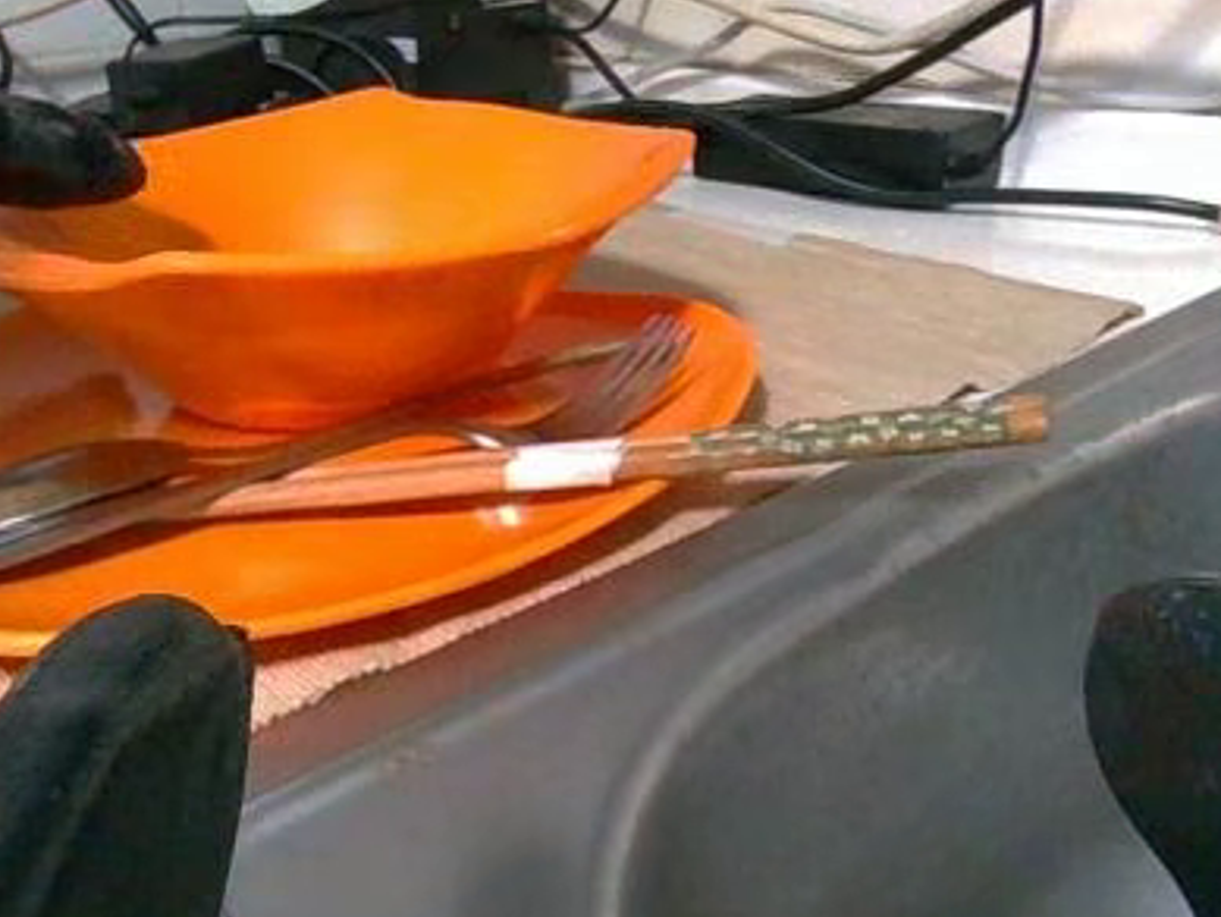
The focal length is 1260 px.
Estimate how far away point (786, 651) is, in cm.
24.9
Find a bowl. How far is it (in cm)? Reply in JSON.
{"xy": [315, 262], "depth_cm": 25.2}
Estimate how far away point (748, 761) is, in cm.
24.4
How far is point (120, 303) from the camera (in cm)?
25.5
